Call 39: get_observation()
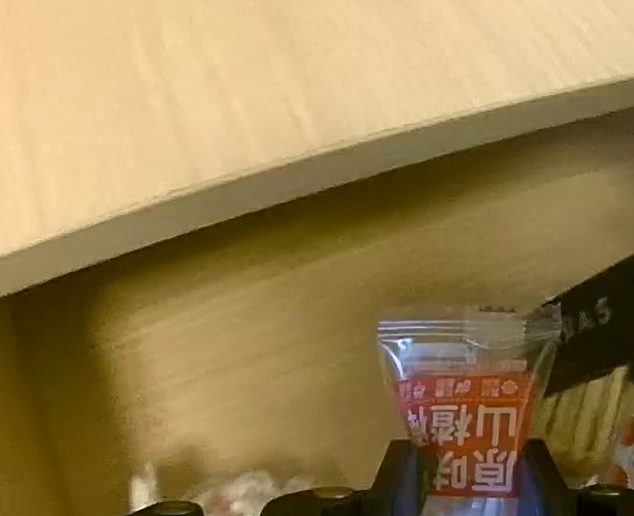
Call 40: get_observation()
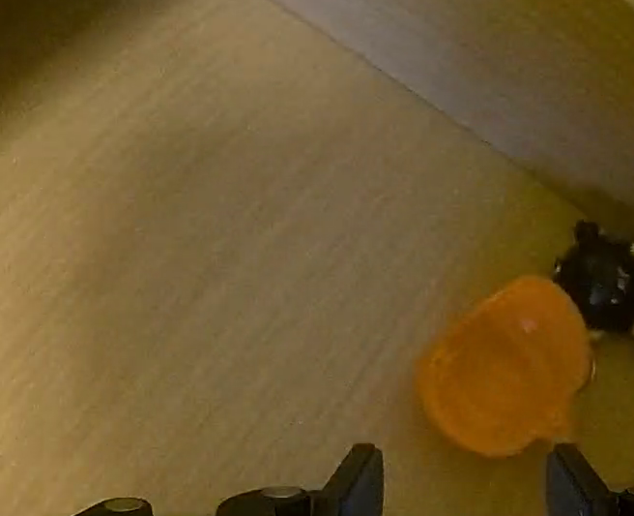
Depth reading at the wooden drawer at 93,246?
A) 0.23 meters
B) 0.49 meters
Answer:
A
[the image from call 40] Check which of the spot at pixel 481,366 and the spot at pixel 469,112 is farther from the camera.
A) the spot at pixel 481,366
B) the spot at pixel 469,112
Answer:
B
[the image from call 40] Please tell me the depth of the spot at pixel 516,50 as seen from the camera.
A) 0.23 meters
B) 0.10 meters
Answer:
A
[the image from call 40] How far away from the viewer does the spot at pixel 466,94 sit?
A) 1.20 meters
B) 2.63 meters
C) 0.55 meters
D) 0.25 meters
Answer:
D
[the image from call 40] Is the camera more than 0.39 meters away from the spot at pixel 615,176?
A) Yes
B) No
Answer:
B
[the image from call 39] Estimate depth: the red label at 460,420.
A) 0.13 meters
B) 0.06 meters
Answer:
A
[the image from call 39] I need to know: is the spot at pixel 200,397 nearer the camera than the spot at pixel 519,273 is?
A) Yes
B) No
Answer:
A
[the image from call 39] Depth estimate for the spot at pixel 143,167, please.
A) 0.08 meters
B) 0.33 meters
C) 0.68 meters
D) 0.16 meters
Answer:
D
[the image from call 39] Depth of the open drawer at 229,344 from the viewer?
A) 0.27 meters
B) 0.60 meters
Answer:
A
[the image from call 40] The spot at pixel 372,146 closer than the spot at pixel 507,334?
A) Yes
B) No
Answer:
B
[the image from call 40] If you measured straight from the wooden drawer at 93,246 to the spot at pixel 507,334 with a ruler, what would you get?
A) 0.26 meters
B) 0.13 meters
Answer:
B
